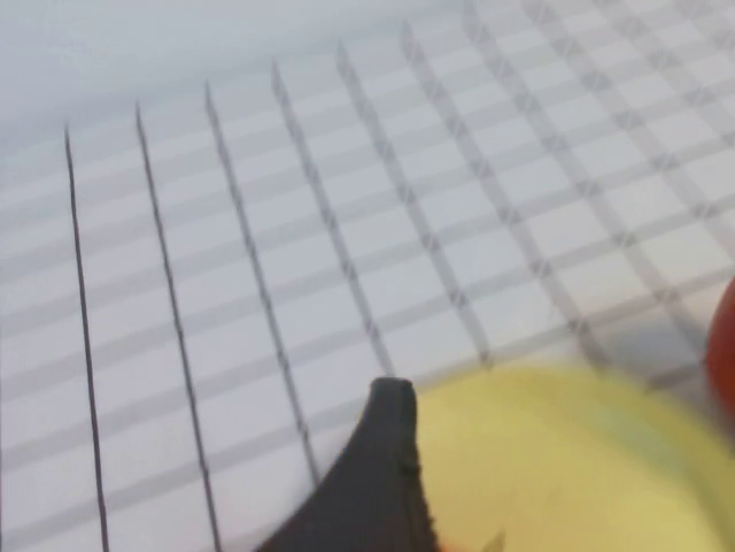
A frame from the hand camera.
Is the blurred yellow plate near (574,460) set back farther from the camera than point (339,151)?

no

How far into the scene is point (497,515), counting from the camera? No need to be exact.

310 mm

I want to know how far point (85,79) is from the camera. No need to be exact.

491 mm

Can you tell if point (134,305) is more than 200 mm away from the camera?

yes

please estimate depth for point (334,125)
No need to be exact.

485 mm

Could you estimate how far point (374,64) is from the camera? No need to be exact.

520 mm

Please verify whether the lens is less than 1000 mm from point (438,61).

yes

